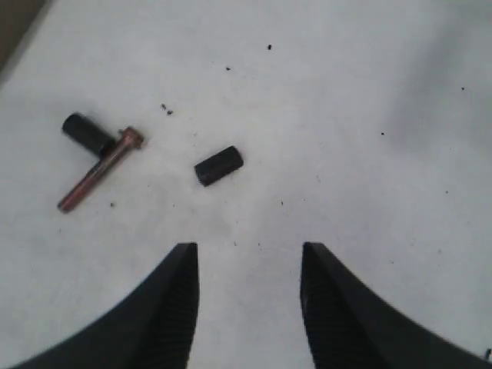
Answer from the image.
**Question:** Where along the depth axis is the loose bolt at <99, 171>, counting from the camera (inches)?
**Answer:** About 10.4 in

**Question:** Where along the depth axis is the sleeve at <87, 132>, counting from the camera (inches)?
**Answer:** About 10.5 in

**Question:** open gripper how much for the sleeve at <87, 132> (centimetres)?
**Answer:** About 1.9 cm

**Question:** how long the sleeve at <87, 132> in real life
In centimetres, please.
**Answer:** About 3.6 cm

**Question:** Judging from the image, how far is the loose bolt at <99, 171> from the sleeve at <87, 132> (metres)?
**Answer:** About 0.029 m

